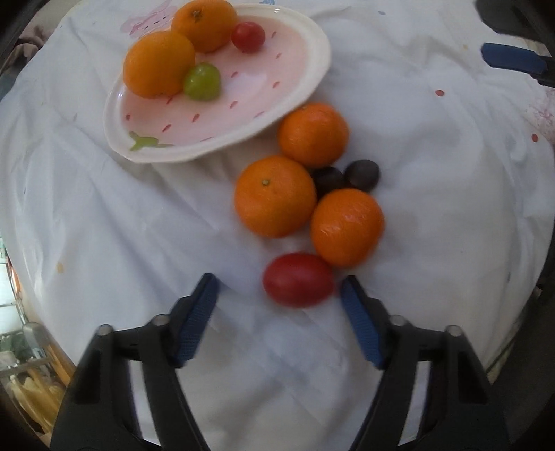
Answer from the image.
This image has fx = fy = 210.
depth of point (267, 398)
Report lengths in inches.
approx. 4.0 in
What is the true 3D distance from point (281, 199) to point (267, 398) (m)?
approx. 0.123 m
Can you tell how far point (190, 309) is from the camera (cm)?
approx. 8.3 cm
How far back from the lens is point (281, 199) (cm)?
approx. 10.3 cm
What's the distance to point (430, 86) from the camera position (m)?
approx. 0.129 m
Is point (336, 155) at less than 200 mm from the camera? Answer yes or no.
yes
